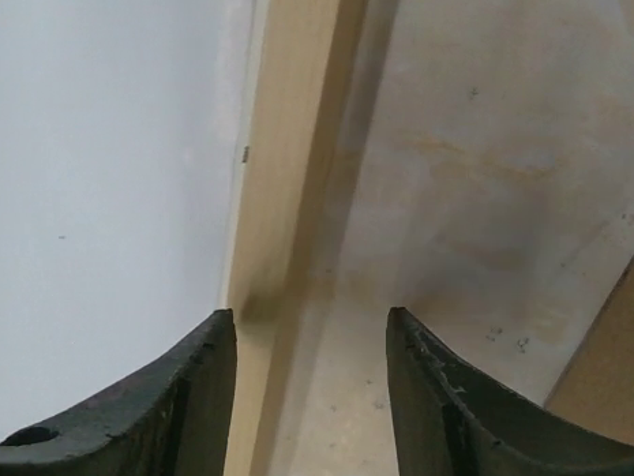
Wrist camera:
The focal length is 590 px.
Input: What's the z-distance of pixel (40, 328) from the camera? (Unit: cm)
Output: 21.1 centimeters
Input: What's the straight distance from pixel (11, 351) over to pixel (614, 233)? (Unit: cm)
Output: 20.8 centimeters
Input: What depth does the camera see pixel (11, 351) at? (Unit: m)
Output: 0.222 meters
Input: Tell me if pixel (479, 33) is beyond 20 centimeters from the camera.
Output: no
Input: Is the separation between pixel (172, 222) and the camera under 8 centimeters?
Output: no
